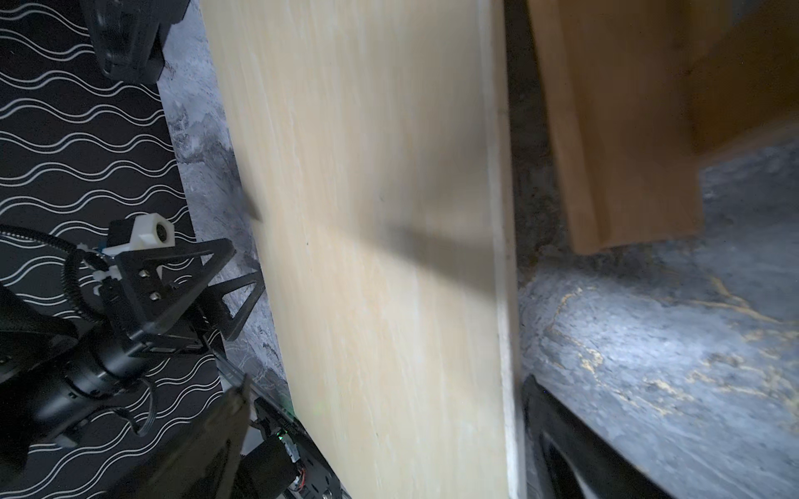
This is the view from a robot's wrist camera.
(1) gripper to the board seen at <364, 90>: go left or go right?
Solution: left
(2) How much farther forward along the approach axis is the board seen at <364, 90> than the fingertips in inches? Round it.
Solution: 3
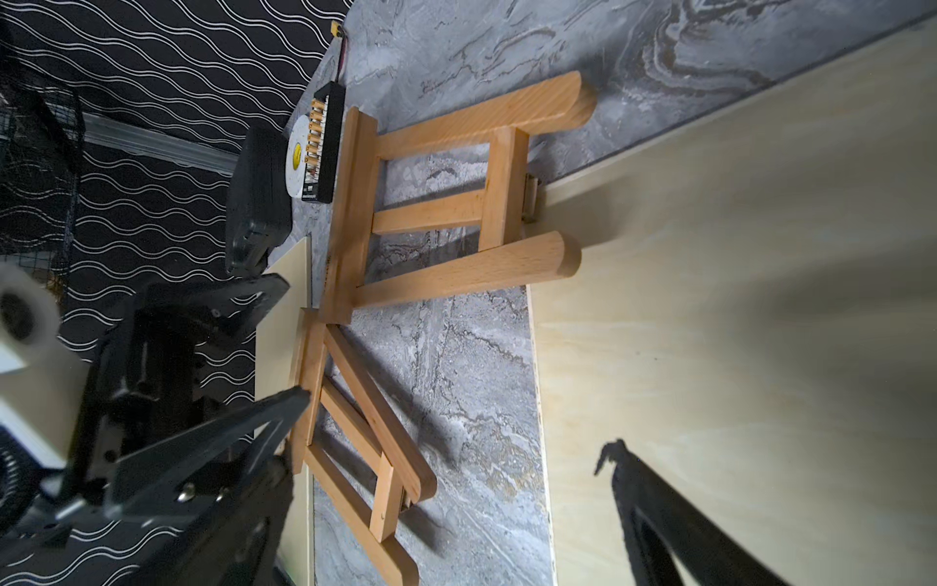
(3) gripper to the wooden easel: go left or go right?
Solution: right
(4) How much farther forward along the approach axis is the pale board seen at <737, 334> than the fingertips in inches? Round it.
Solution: 2
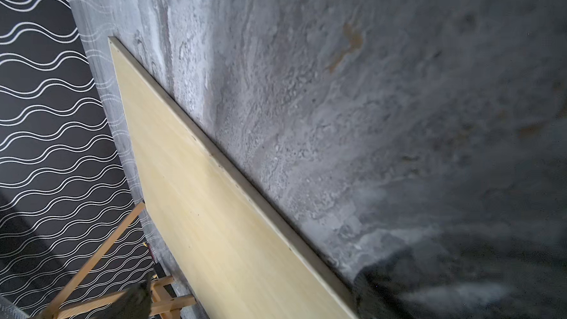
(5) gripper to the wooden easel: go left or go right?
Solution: left
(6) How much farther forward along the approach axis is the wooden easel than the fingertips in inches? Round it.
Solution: 7
